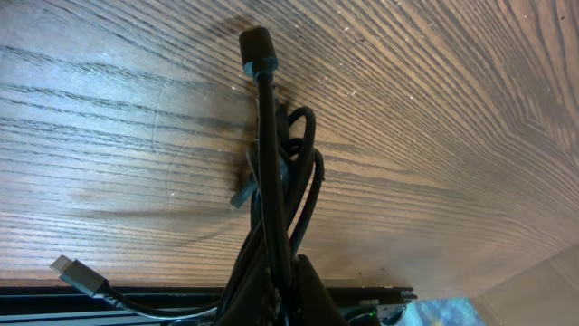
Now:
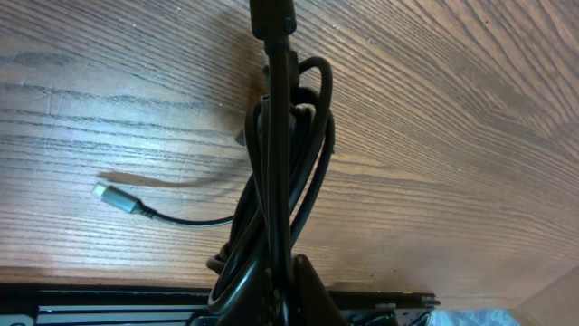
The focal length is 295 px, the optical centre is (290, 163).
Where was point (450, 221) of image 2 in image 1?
[449, 225]
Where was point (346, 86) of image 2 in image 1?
[388, 79]
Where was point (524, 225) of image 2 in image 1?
[510, 230]
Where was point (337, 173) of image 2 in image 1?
[353, 175]
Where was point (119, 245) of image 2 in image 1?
[85, 246]
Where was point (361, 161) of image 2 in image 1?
[381, 164]
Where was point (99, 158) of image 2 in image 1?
[60, 145]
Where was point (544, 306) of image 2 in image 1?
[502, 297]
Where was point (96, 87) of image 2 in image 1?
[57, 47]
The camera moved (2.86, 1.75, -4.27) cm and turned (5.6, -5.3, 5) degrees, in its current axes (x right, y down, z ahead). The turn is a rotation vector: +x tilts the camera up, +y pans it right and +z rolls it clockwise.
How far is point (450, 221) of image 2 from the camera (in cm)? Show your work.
Same point in image 1: (449, 225)
Lens distortion: small
Without the rotation = (449, 225) rotated by (-5.6, 5.3, -5) degrees = (497, 244)
Parallax in x = 497 - 450 = 47 px
Pixels from centre = 497 - 290 = 207 px
Depth = (focal length * move right - pixels from centre * move ahead) / parallax = (295 * 2.86 - 207 * (-4.27)) / 47 = (843.7 - (-883.89)) / 47 = 1727.59 / 47 = 36.8 cm
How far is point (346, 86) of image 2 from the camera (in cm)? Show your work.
Same point in image 1: (388, 79)
Lens distortion: small
Without the rotation = (388, 79) rotated by (-5.6, 5.3, -5) degrees = (410, 98)
Parallax in x = 410 - 346 = 64 px
Pixels from centre = 410 - 290 = 120 px
Depth = (focal length * move right - pixels from centre * move ahead) / parallax = (295 * 2.86 - 120 * (-4.27)) / 64 = (843.7 - (-512.4)) / 64 = 1356.1 / 64 = 21.2 cm
